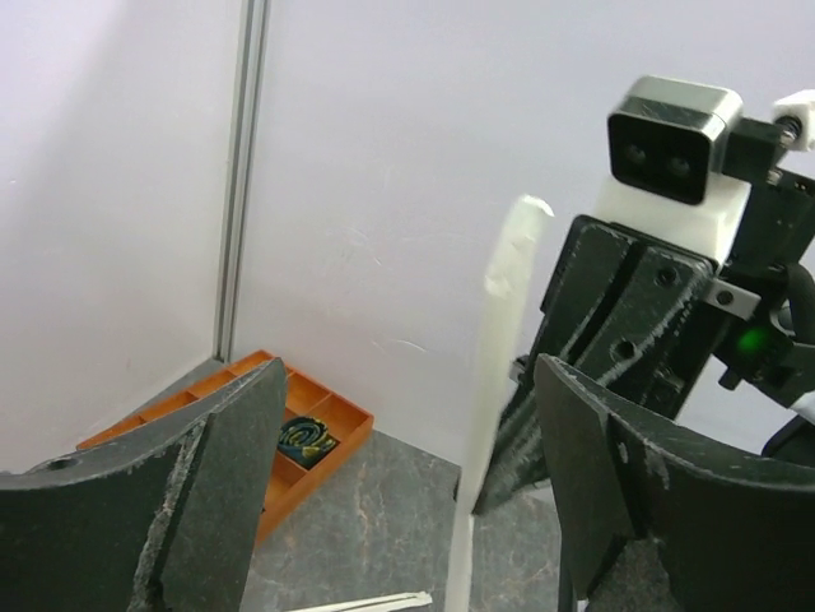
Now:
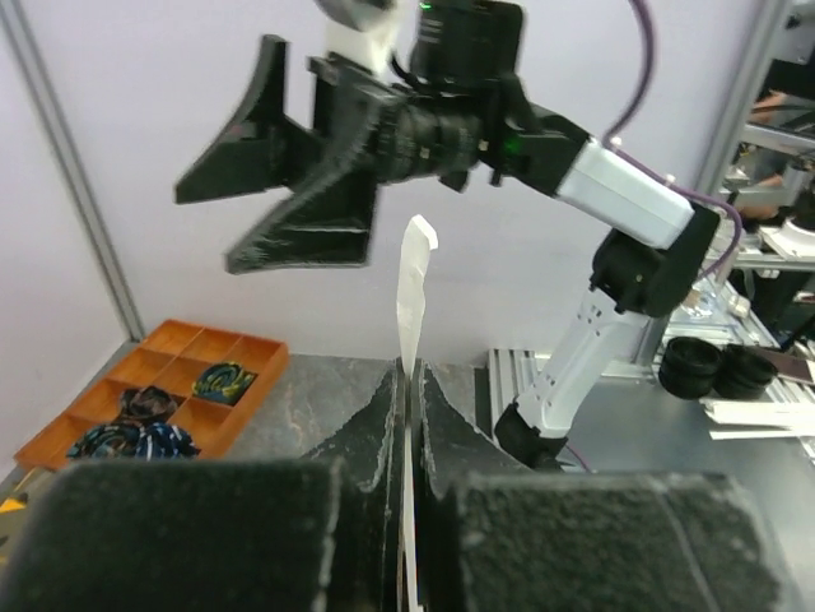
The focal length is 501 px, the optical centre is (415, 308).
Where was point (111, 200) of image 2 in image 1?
[260, 220]
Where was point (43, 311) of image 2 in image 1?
[159, 305]
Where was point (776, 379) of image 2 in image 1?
out of view
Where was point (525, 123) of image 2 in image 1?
moved
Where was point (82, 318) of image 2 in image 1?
[186, 322]
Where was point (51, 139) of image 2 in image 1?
[234, 149]
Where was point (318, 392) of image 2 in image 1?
[393, 482]
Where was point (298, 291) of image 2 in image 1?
[404, 367]
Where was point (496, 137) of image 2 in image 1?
moved
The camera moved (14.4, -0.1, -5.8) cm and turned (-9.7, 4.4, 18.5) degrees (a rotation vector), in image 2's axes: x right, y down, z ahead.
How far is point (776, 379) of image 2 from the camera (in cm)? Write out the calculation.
Match in image 1: out of view, so can't triangulate
Depth: about 92.2 cm
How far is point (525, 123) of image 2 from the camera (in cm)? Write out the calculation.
Match in image 1: it moved, so can't triangulate
Depth: about 36.1 cm
